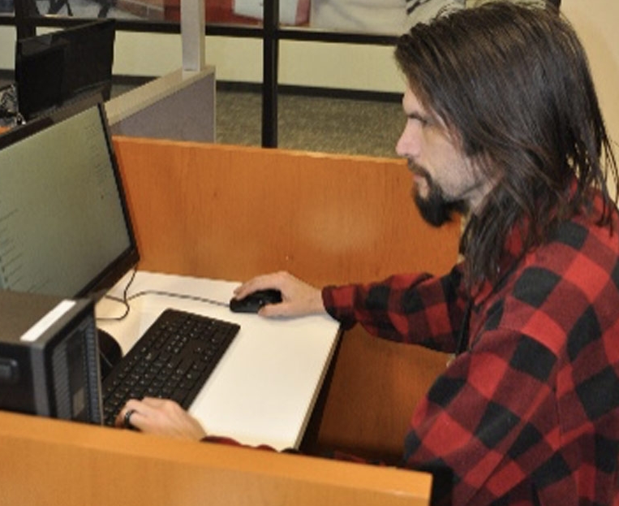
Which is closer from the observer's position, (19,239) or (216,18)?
(19,239)

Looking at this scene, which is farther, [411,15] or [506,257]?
[411,15]

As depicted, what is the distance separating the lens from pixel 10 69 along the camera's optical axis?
5161 millimetres

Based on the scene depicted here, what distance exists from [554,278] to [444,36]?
0.33m

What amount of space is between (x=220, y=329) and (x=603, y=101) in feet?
8.80

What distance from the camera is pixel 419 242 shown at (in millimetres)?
1665

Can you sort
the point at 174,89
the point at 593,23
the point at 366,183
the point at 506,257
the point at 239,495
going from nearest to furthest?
the point at 239,495 < the point at 506,257 < the point at 366,183 < the point at 174,89 < the point at 593,23

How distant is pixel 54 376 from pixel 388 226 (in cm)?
100

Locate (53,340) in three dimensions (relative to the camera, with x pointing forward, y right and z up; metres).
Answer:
(0.73, -0.21, -0.07)

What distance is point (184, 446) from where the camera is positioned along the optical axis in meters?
0.72

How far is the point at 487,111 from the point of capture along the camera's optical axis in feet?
3.42

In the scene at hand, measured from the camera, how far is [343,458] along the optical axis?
1.01 meters

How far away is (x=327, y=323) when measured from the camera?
1573 mm

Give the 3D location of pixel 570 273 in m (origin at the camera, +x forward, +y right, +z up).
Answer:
(0.99, 0.30, -0.02)

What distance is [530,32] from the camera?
1.06m

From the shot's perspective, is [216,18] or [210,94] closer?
[210,94]

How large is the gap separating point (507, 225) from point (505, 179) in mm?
57

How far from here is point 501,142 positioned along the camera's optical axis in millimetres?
1042

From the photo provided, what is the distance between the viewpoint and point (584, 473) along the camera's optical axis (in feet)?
3.43

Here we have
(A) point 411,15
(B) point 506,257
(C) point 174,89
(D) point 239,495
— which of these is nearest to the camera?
(D) point 239,495

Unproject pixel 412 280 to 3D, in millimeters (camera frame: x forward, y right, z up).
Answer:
(1519, 180, -48)

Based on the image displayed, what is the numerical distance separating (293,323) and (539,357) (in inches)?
27.4

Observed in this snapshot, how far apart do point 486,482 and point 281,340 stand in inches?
23.0
